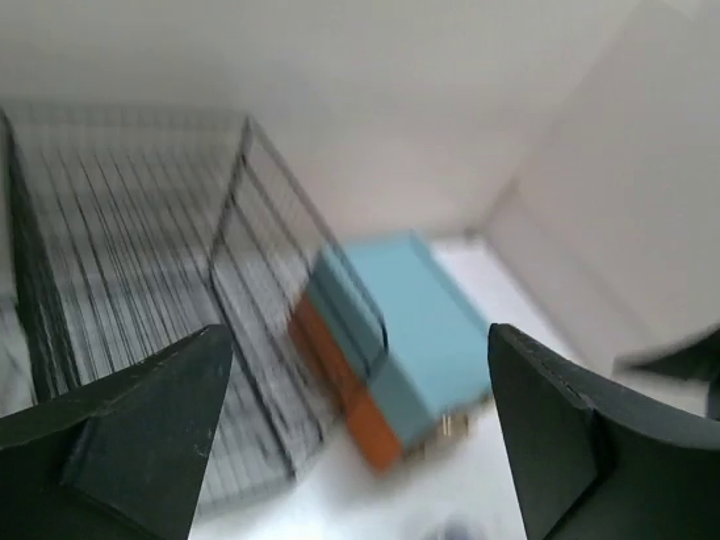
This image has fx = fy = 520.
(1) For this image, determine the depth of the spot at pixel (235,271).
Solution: 29.5 in
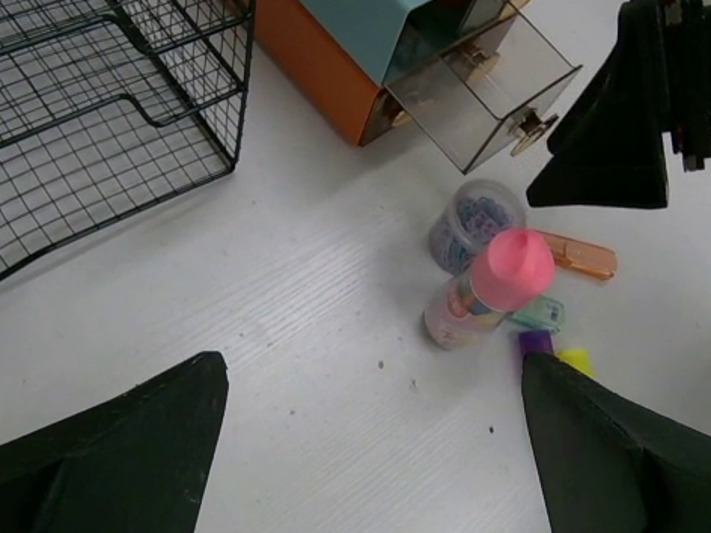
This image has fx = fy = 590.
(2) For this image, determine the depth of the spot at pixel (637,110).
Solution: 11.5 in
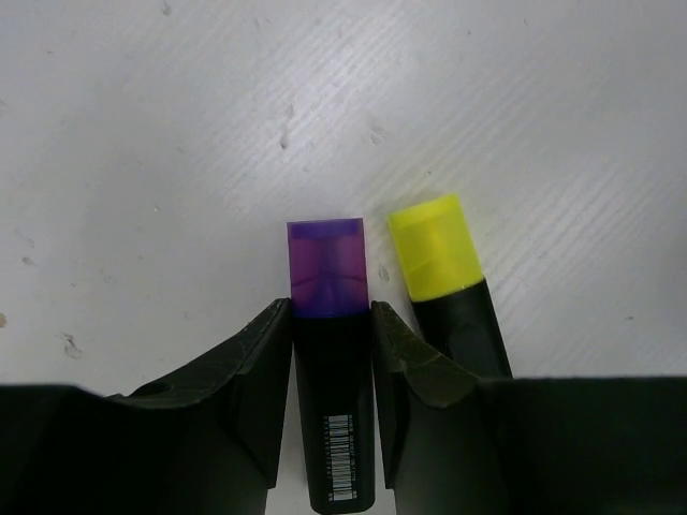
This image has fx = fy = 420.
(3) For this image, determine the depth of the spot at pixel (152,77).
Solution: 5.9 in
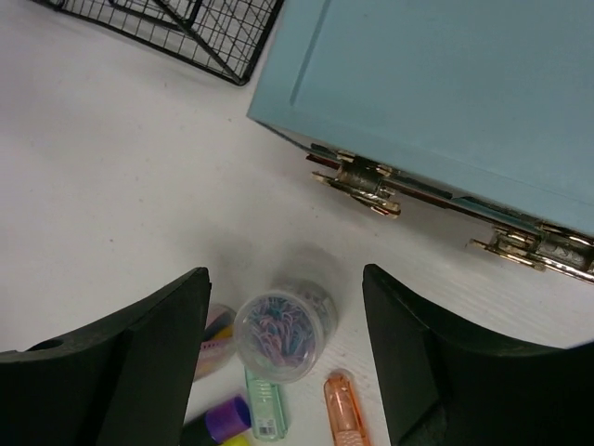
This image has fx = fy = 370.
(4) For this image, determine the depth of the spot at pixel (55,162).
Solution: 13.9 in
